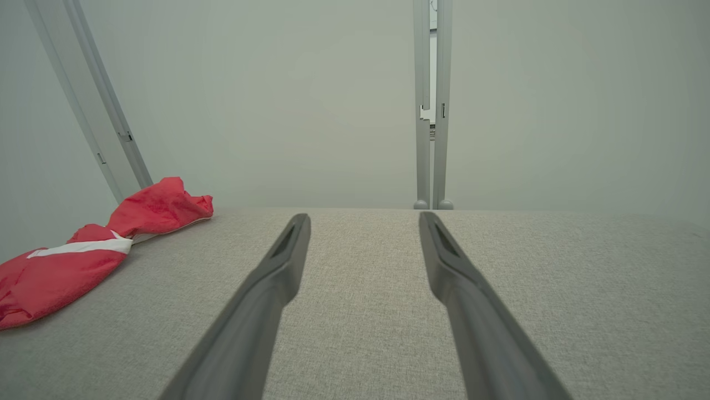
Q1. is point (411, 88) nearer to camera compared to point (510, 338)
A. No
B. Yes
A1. A

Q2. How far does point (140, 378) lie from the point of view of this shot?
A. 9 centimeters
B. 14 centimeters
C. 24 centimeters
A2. C

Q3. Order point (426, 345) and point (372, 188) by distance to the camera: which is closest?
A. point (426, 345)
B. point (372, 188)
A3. A

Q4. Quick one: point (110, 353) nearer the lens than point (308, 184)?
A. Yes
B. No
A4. A

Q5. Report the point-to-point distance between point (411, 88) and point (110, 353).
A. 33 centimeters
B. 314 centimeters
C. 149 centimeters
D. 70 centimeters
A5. D

